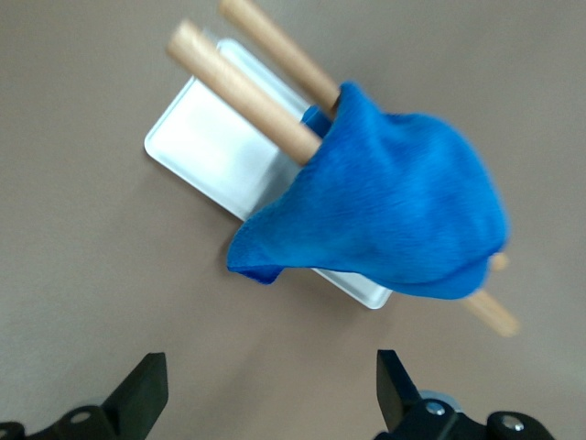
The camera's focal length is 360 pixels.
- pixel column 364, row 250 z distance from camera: 17.3cm
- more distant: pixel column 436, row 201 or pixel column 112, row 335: Pixel column 112, row 335
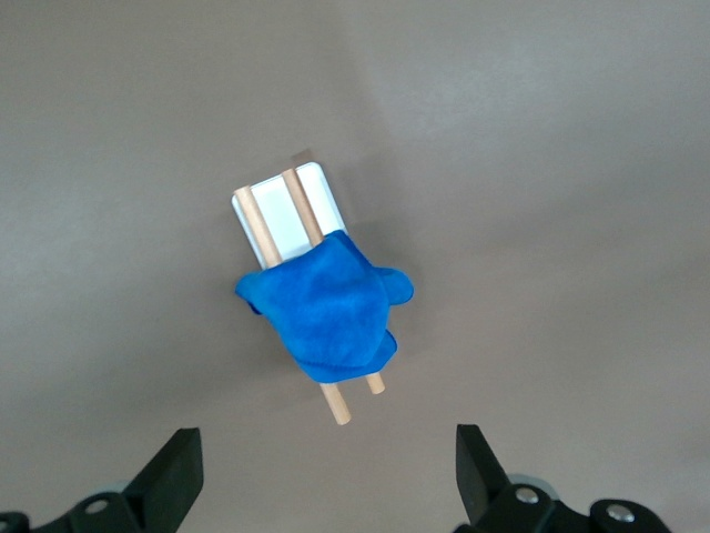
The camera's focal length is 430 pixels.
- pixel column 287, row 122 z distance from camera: 47.4cm
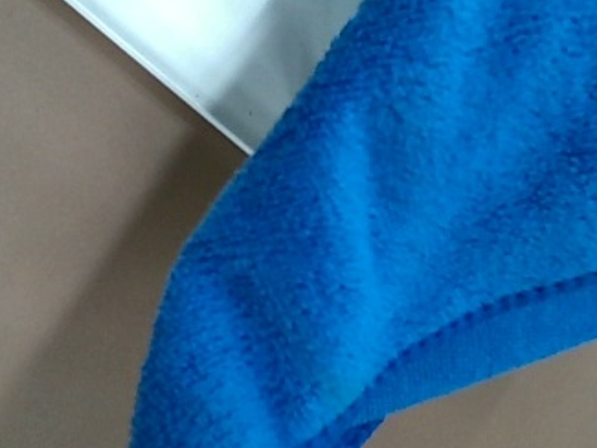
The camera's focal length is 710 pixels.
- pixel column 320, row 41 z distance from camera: 26.1cm
